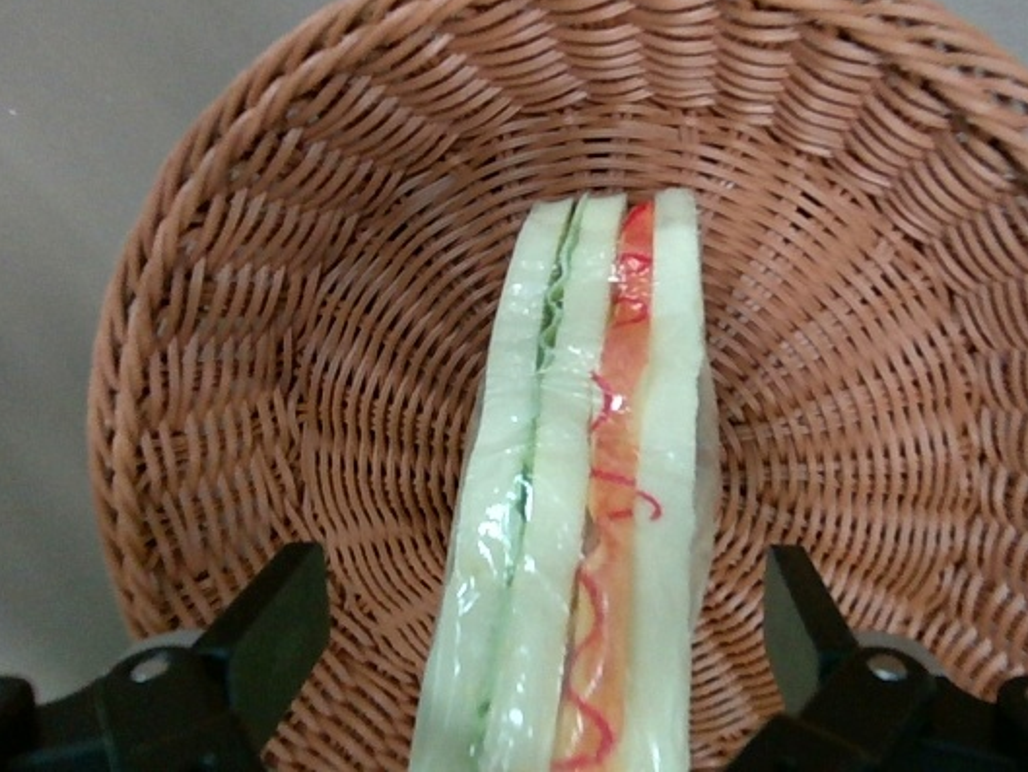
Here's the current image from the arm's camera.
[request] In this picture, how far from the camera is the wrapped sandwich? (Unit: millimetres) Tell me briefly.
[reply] 150 mm from the camera.
